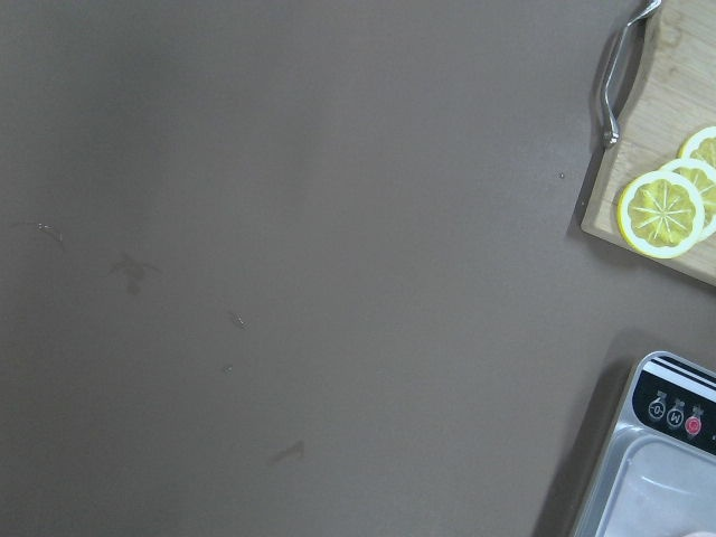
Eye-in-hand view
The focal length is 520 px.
I'm wondering how far the spot at pixel column 386, row 180 is from the spot at pixel column 189, row 358. (Unit: cm) Answer in JSON. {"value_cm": 16.8}
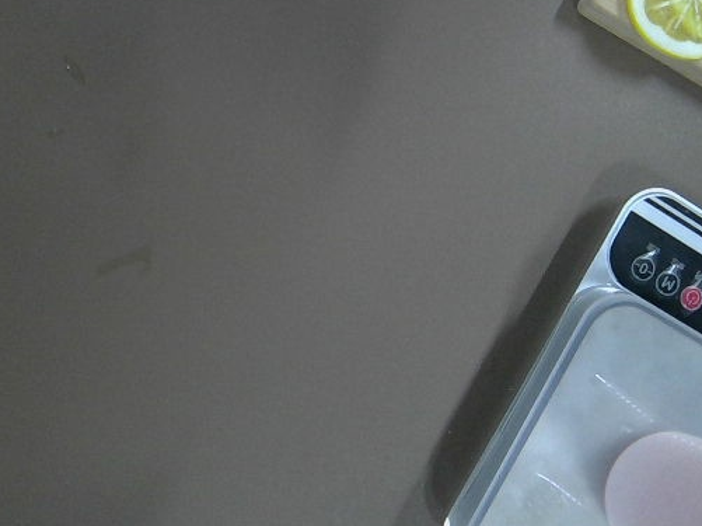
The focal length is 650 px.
I'm wondering how far the spot at pixel column 345, row 422 is from the spot at pixel column 566, row 229. (Unit: cm) Answer in JSON. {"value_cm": 14.5}
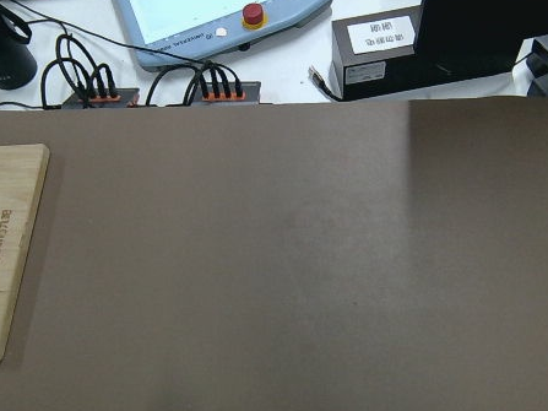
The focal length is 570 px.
I'm wondering how far the spot at pixel column 460, row 232 is from the spot at pixel column 516, row 134. (Unit: cm) Answer in JSON. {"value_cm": 13.0}
